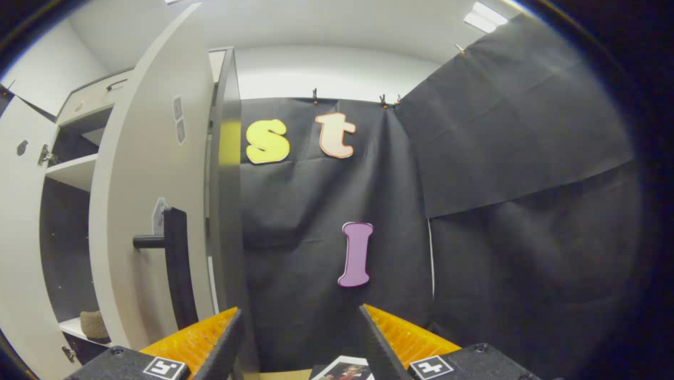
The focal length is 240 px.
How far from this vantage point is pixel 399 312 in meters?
0.82

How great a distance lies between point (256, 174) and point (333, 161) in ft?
1.07

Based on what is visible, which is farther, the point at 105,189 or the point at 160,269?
the point at 160,269

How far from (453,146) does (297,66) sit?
1029mm

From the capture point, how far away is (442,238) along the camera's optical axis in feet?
2.83

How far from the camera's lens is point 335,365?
503 mm

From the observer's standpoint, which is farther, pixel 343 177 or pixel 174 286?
pixel 343 177

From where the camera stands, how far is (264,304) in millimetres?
729

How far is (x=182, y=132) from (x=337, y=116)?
0.94m

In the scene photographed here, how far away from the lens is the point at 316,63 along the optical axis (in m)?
1.27

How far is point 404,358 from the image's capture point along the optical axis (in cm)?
7.3

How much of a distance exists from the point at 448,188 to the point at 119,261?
966mm

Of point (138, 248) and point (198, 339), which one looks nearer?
point (198, 339)

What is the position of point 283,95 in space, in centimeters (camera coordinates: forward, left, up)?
(109.8, 25.6, 57.9)

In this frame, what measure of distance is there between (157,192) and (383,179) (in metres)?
0.93

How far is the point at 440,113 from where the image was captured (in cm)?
86.8

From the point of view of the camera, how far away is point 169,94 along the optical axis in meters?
0.17

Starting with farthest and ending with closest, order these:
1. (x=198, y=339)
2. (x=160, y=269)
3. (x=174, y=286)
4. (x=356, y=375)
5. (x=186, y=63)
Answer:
(x=356, y=375), (x=186, y=63), (x=160, y=269), (x=174, y=286), (x=198, y=339)

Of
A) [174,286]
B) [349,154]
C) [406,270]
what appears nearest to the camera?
[174,286]

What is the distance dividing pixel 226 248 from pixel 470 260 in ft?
2.71

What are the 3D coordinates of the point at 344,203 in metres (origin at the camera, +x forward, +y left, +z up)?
(0.921, -0.031, -0.061)

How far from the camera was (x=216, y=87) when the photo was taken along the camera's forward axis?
38.7cm

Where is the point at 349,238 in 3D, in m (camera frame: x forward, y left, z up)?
(0.879, -0.052, -0.211)
